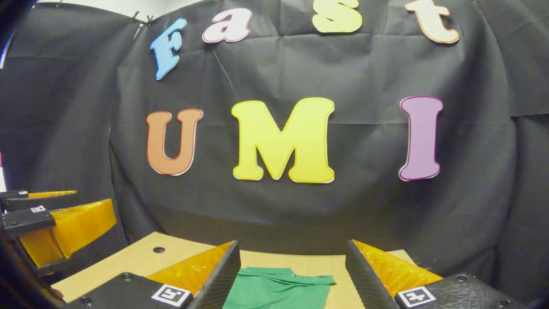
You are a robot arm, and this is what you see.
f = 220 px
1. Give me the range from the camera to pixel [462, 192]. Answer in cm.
54.2 cm
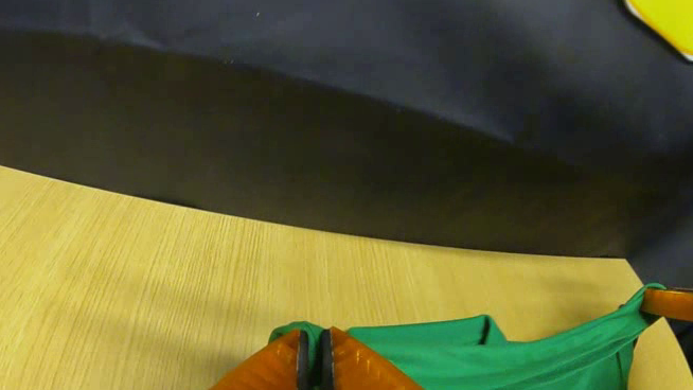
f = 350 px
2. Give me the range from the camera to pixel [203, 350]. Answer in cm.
21.4 cm
